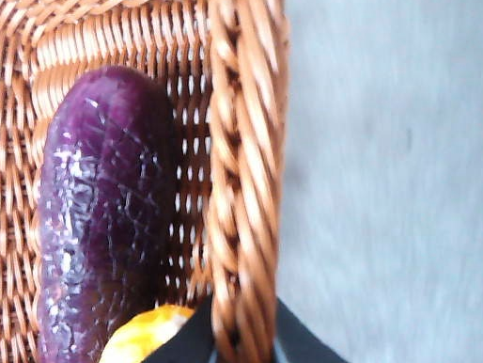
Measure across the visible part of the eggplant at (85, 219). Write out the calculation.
Physical size ≈ 4.9 cm
Endpoints: (38, 215), (169, 226)
Size in the image = √((169 − 38)² + (226 − 215)²) = 131 px
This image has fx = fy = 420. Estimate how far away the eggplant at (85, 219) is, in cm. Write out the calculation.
Distance from the camera = focal length × physical size ÷ size in the image = 420 × 4.9 ÷ 131 = 15.7 cm
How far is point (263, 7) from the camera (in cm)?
8.7
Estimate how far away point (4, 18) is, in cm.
21.1
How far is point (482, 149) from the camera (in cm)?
22.7
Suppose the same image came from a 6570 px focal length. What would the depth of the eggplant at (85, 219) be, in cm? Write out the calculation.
Distance from the camera = focal length × physical size ÷ size in the image = 6570 × 4.9 ÷ 131 = 245.7 cm
